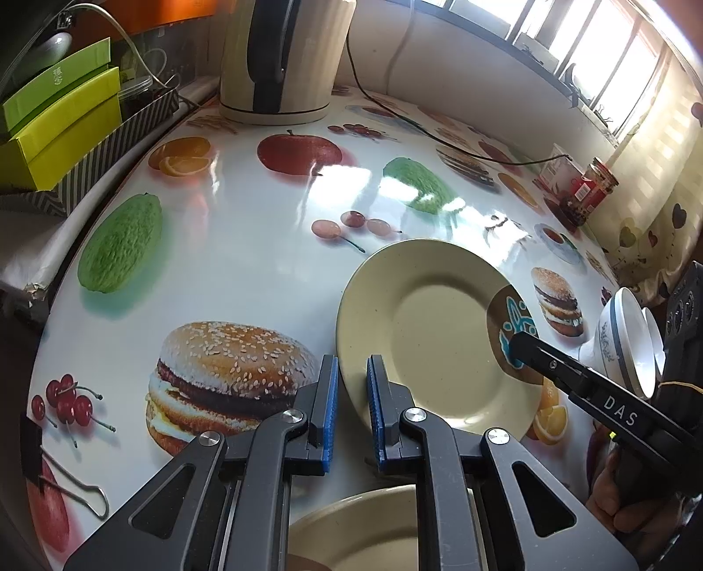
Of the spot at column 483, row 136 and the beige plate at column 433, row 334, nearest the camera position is the beige plate at column 433, row 334.
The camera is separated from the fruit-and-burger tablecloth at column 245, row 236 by 0.169 m.
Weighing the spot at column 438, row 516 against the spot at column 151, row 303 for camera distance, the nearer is the spot at column 438, row 516.
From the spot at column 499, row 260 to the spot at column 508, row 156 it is 0.360 m.
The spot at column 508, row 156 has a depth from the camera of 0.421 m.
